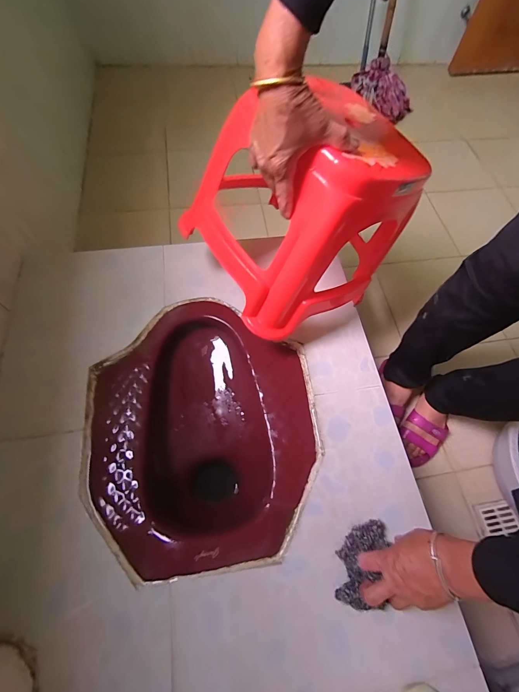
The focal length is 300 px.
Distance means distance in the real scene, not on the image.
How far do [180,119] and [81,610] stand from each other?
1651mm

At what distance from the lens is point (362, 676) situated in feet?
1.230

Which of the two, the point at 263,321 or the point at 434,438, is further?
the point at 434,438

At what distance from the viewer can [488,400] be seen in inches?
20.75

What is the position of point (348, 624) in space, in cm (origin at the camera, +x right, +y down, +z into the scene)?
(11.9, 37.3, 39.6)

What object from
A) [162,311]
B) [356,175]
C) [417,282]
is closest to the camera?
[356,175]

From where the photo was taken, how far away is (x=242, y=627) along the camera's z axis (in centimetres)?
40.5

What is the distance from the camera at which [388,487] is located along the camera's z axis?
477 mm

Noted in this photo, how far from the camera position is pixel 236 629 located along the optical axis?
1.328 ft

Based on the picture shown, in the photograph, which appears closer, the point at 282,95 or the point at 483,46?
the point at 282,95

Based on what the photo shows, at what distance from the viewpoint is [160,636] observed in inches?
15.78

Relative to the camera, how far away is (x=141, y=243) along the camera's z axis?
100.5 centimetres

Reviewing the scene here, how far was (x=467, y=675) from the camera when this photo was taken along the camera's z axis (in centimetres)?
36.8

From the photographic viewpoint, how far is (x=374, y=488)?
0.478 m

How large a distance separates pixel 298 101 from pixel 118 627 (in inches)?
26.57

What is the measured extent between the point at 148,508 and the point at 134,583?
0.306ft

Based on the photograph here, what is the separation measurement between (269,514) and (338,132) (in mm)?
526

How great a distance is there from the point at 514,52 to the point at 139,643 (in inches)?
102.79

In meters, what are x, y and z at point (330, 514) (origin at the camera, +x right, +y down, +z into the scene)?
(0.111, 0.261, 0.463)

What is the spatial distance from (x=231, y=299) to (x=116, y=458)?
14.39 inches

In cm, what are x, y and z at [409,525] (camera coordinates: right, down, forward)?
(22.7, 27.3, 44.9)

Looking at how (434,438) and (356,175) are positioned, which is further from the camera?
(434,438)

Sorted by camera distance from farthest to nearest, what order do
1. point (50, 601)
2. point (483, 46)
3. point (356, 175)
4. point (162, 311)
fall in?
1. point (483, 46)
2. point (162, 311)
3. point (50, 601)
4. point (356, 175)
